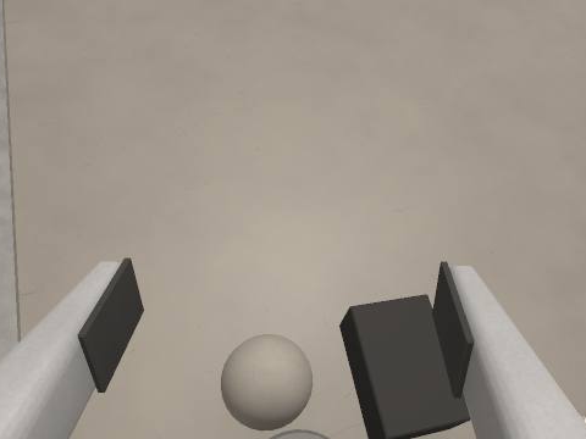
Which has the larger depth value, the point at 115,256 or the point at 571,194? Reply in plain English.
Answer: The farther one is the point at 571,194.
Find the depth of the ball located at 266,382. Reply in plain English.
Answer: About 8.2in from the camera.
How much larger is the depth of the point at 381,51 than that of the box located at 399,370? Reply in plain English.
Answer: Approximately 6.8in.
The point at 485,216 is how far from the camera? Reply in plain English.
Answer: Somewhere near 12.7in.
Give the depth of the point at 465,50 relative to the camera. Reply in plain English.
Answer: Roughly 16.4in.
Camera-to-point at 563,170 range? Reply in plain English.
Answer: The depth is 13.9in.
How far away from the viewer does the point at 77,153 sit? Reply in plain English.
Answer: Approximately 12.2in.
